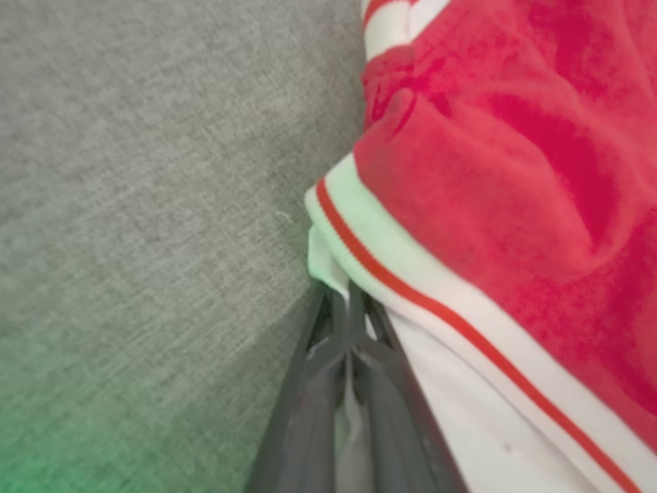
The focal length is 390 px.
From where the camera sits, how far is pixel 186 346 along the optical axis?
81 mm

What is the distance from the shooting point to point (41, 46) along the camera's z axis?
3.20 inches

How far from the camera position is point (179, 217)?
84 millimetres

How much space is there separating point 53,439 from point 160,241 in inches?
1.59

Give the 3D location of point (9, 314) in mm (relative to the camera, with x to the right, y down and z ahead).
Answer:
(-58, 12, 74)

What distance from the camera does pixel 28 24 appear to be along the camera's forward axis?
0.266ft

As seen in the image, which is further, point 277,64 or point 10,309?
point 277,64

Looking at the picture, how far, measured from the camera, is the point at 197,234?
84 millimetres

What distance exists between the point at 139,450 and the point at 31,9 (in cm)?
9.3

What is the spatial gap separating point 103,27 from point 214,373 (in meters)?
0.078

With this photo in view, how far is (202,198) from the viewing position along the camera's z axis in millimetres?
85

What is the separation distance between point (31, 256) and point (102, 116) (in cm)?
3.1

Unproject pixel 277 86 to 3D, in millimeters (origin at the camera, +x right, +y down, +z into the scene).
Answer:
(-12, -38, 94)

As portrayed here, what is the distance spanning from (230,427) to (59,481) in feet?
0.101

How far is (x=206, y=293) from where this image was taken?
0.083 m

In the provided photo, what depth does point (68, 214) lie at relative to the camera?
7.9cm

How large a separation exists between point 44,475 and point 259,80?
90mm

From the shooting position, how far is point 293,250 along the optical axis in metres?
0.090

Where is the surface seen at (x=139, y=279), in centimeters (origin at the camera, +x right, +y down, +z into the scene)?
(-3.7, 0.7, 8.0)
